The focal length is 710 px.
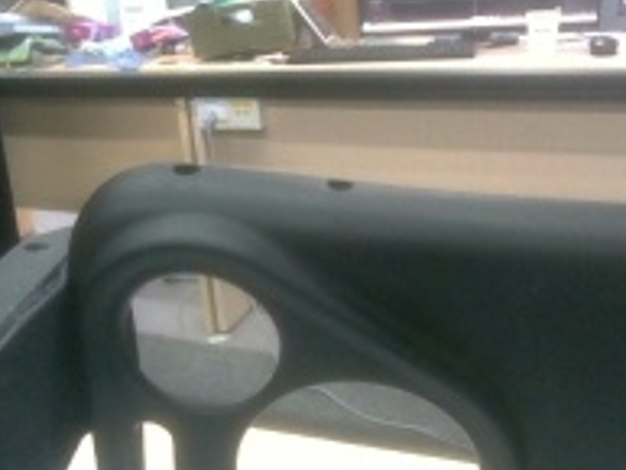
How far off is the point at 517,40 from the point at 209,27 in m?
0.77

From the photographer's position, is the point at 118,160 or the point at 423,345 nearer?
the point at 423,345

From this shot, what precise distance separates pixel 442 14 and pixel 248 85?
0.85 m

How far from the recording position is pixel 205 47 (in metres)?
1.76

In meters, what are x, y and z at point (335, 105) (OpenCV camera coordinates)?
(0.054, -0.303, 1.639)

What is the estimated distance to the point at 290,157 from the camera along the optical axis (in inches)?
67.89

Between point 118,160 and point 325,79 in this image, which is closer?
point 325,79

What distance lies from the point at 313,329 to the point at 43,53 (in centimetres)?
207.7

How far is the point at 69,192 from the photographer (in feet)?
6.54

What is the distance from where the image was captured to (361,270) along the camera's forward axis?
78mm

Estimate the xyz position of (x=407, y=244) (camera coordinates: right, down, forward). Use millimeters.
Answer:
(10, 1, 76)

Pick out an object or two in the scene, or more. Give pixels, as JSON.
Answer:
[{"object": "cluttered desk", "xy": [475, 66]}]

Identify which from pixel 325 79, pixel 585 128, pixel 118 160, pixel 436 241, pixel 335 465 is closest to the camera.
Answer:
pixel 436 241

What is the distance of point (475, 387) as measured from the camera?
8.0cm

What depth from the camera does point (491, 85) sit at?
108.9 cm

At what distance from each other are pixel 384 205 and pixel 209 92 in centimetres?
119.1

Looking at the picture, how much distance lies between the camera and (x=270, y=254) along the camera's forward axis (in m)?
0.08

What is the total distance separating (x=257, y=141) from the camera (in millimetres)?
1737
